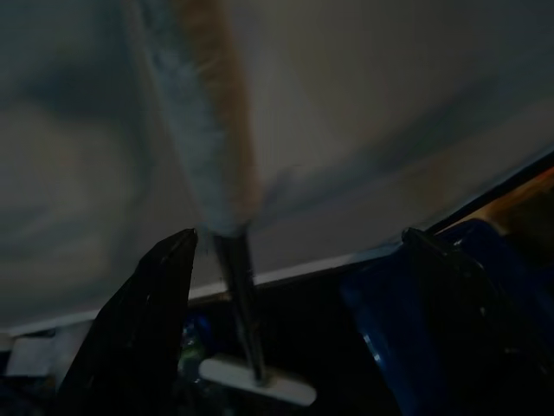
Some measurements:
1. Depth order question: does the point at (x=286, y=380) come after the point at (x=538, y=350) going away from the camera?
yes
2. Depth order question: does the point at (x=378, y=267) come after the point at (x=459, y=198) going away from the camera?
yes
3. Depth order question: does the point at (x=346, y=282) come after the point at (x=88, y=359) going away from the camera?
yes
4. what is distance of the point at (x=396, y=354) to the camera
approximately 61.6 cm
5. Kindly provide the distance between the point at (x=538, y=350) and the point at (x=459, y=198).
approximately 33.7 cm
